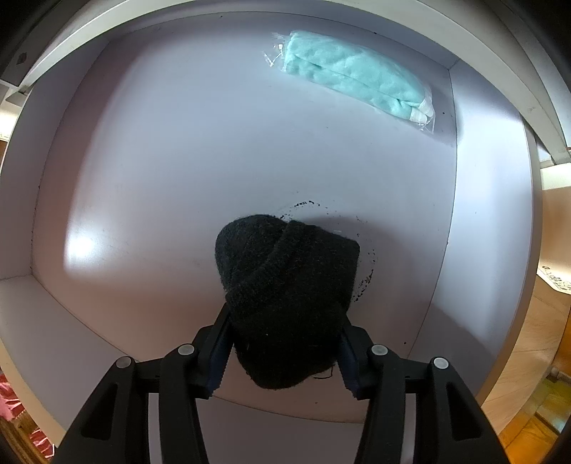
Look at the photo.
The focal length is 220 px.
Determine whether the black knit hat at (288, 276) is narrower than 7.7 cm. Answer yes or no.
yes
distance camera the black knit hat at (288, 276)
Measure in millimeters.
94
